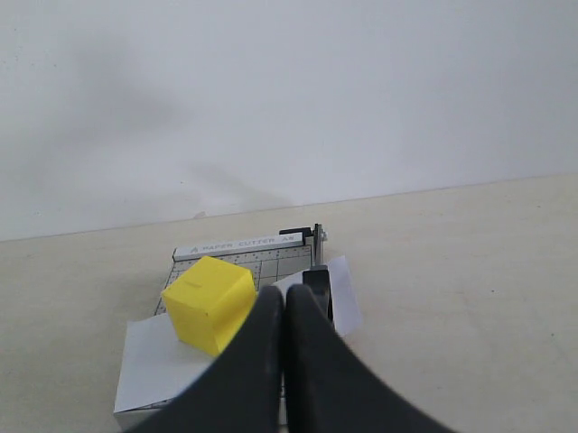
(1) From where this photo was taken, how far away is the point at (380, 399), in centimeters?
Solution: 7
(2) Who is nearer to the camera, the point at (230, 229) or the point at (470, 242)?
Solution: point at (470, 242)
(3) Which lies at the greater depth: the point at (492, 383) or the point at (365, 117)?
Solution: point at (365, 117)
(4) which one closer to camera, the point at (26, 214) or the point at (99, 63)?
Solution: point at (99, 63)
(5) I'm wondering how far the point at (26, 214) is from the point at (230, 229). Give it in centimeters.
Solution: 35
(6) Checking: how far is the point at (99, 63) from the point at (492, 383), in centimeters?
Solution: 58
